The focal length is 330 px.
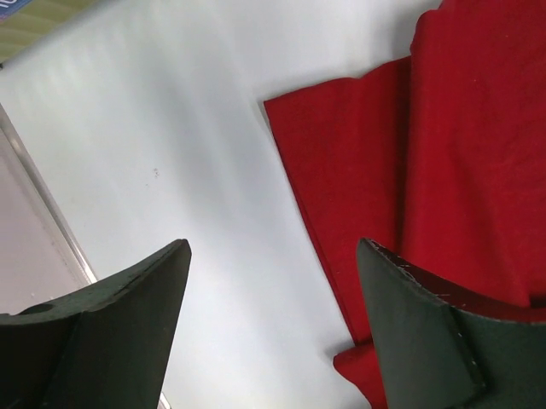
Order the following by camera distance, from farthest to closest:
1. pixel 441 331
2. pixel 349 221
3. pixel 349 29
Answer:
pixel 349 221 > pixel 349 29 > pixel 441 331

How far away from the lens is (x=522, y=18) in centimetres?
19.1

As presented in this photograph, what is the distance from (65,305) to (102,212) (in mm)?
233

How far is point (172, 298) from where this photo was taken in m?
0.124

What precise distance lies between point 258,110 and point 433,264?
170 millimetres

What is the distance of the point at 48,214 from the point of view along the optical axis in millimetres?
300

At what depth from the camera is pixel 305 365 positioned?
29.6 cm

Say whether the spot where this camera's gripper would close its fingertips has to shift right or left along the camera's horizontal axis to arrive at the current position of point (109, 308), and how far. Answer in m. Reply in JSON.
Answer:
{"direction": "left", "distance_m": 0.037}

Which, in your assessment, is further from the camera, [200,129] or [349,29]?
[200,129]

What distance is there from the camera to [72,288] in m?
0.324

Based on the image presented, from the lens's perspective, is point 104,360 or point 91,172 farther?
point 91,172

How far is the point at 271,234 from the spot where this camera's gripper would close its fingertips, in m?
0.114

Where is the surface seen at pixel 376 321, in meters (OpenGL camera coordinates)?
(0.037, -0.042, -0.121)

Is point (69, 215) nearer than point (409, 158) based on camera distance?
No

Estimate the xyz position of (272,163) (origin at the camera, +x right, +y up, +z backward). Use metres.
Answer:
(-0.002, 0.032, -0.246)

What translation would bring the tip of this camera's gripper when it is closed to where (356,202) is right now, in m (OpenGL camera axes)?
(0.060, 0.021, -0.092)

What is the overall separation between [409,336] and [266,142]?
0.177 meters

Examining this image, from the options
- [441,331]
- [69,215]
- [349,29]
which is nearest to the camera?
[441,331]

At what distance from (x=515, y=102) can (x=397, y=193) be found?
89 mm

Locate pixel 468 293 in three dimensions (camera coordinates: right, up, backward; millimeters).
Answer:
(50, -22, -85)

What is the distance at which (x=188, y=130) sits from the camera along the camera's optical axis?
25.0cm

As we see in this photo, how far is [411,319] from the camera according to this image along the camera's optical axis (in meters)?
0.090

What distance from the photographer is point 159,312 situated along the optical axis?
110 mm

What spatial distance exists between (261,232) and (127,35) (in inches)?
6.84

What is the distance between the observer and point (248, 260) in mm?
274

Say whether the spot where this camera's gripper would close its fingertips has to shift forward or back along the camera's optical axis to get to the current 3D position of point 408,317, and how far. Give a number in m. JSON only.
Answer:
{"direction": "back", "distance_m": 0.057}

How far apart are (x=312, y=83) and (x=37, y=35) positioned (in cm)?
18.7
